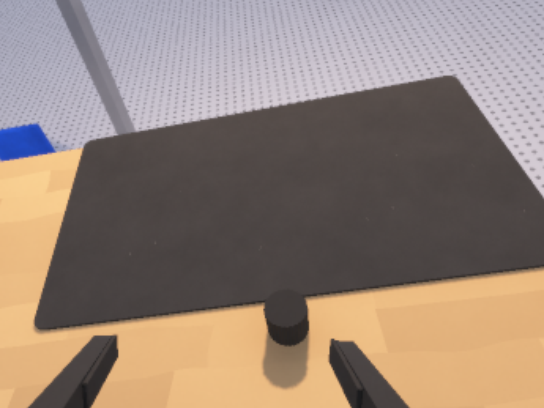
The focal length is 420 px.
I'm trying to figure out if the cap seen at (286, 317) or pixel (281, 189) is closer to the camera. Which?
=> cap seen at (286, 317)
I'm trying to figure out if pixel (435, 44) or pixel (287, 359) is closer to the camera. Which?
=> pixel (287, 359)
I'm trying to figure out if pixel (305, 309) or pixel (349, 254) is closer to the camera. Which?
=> pixel (305, 309)
